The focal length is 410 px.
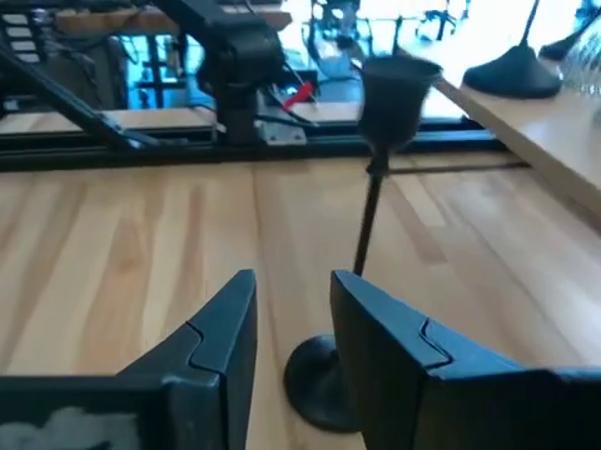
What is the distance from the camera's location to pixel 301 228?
0.409 meters

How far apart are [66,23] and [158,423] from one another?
157.7 cm

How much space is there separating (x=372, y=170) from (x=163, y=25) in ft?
4.530

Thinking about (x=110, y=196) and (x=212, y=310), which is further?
(x=110, y=196)

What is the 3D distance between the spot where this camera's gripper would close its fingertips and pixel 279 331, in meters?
0.205

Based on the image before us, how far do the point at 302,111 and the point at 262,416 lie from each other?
1.506 feet

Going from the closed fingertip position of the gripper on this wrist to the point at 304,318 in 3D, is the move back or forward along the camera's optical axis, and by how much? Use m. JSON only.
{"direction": "forward", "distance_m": 0.208}

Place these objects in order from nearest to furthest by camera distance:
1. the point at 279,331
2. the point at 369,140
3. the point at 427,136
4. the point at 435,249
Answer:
1. the point at 369,140
2. the point at 279,331
3. the point at 435,249
4. the point at 427,136

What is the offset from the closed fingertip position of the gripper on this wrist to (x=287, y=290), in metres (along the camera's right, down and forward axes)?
(-0.012, 0.037, 0.230)

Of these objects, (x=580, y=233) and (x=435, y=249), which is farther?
(x=580, y=233)

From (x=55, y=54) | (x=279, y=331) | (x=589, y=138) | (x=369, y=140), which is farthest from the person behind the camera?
(x=55, y=54)

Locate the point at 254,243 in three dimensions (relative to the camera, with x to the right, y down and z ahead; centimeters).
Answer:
(-4.4, 1.7, 38.5)

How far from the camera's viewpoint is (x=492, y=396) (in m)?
0.049

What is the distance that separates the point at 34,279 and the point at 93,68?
1.429 meters

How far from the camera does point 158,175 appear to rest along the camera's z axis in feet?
1.559

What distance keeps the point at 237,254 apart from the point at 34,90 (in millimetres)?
288

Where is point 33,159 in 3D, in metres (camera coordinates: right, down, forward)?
(-0.324, -0.080, 0.463)

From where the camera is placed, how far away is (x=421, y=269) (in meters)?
0.369

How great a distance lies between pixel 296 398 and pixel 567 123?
0.243 m

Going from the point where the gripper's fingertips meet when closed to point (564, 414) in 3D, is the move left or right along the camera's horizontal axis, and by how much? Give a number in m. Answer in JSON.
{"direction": "right", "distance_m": 0.024}

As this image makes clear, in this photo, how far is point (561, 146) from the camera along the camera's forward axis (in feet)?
0.790

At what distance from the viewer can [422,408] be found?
6.4 cm

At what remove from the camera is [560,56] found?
38.7 centimetres

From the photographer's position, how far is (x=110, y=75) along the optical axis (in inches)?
58.89

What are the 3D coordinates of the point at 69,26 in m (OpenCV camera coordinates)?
(-0.756, -0.651, 1.256)

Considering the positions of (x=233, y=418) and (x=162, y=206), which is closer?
(x=233, y=418)

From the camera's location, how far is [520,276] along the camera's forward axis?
369 millimetres
